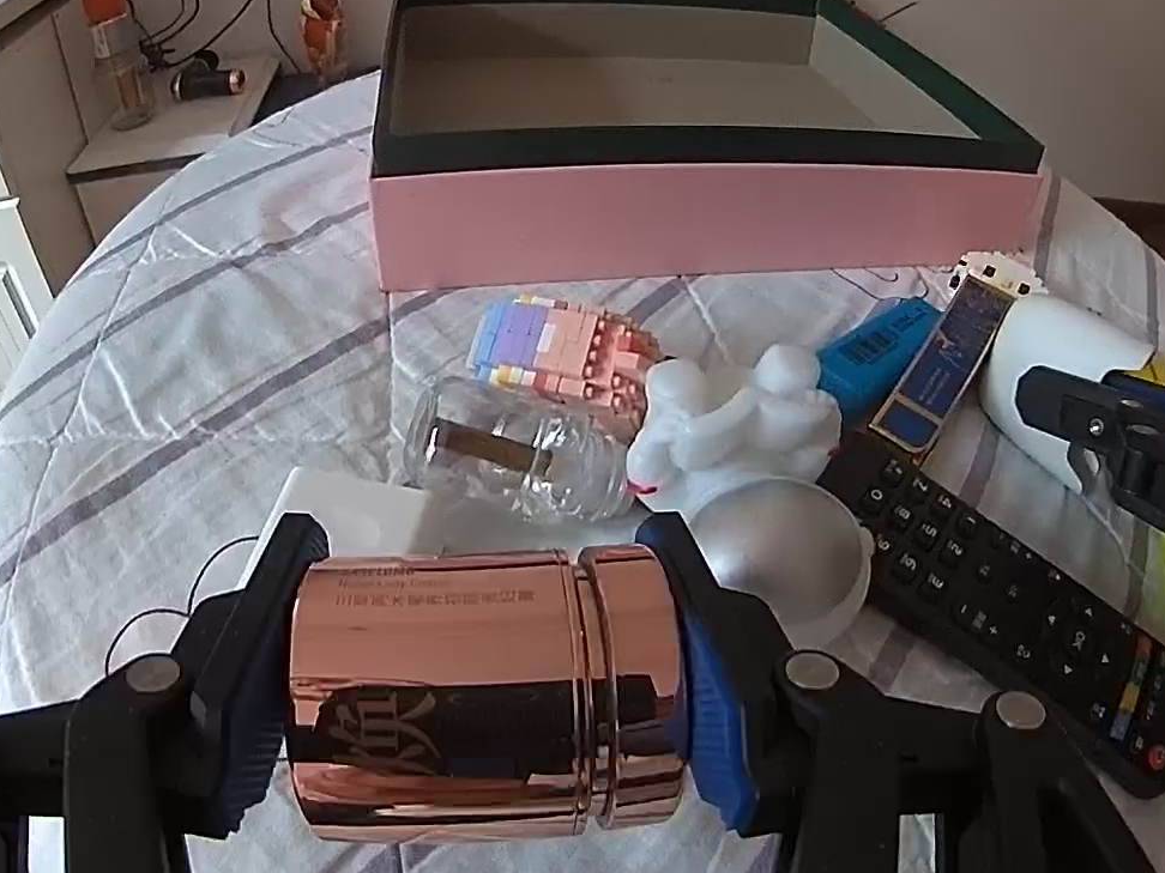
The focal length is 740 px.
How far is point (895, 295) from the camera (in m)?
0.26
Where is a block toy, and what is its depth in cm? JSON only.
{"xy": [556, 343], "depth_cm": 17.8}
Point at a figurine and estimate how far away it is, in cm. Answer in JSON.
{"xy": [742, 438], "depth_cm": 15.0}
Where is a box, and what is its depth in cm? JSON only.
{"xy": [700, 229], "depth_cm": 25.8}
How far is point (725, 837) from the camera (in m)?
0.12
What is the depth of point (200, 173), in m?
0.34
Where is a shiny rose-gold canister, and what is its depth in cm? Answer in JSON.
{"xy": [487, 708], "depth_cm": 8.2}
